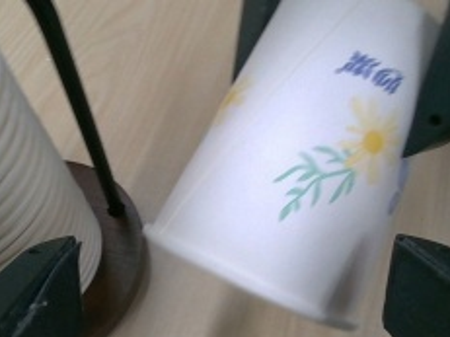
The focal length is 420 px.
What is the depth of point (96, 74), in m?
0.27
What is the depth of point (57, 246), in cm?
9.0
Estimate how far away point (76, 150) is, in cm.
24.0
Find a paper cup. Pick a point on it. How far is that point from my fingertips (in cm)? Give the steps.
Where the fingertips would meet: at (229, 262), depth ≈ 11.4 cm
Paper cup: at (273, 217), depth ≈ 9.7 cm
Forward = object depth − fingertip depth = 9.7 − 11.4 = -1.7 cm
Right of the fingertips ≈ 0.9 cm
Down from the fingertips ≈ -1.1 cm
Straight-line distance = √(forward² + right² + down²) = √((-1.7)² + 0.9² + (-1.1)²) = 2.2 cm
